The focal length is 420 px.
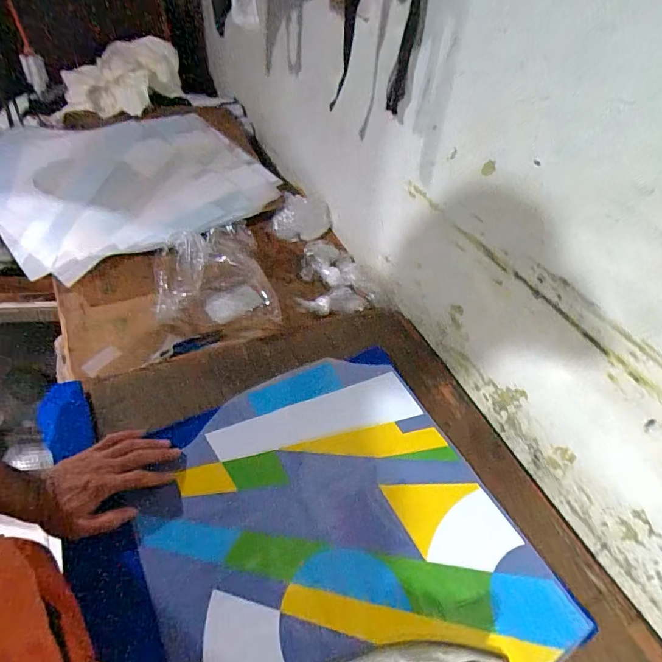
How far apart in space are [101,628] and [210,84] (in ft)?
5.139

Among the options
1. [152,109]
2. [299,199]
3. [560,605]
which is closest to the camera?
[560,605]

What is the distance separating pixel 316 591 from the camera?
50.0cm

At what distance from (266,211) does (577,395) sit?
2.389 feet

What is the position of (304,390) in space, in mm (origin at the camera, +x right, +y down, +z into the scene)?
(-43, 97, 682)

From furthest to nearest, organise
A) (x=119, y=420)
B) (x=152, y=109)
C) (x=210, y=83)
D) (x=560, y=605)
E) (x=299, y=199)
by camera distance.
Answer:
(x=210, y=83)
(x=152, y=109)
(x=299, y=199)
(x=119, y=420)
(x=560, y=605)

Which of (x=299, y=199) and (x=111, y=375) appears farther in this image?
(x=299, y=199)

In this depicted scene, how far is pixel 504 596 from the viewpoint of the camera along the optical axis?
0.515m

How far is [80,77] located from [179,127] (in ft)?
0.885

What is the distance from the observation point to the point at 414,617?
0.489 meters

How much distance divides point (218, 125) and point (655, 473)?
1.261 metres

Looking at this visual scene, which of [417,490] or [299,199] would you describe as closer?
[417,490]

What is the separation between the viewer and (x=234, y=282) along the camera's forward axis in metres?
0.866

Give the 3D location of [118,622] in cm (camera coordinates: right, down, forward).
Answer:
(-23.4, 32.1, 46.1)

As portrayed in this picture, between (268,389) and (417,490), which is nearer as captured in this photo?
(417,490)

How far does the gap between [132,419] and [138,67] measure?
3.254ft

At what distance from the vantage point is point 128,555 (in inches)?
19.55

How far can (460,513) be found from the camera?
27.25 inches

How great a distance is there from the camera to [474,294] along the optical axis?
2.178 ft

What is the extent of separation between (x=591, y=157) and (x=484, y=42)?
0.694 feet

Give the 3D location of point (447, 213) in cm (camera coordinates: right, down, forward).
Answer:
(18.4, -18.5, 65.9)

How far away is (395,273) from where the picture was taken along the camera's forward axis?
84.1cm

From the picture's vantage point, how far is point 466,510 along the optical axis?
0.692 meters
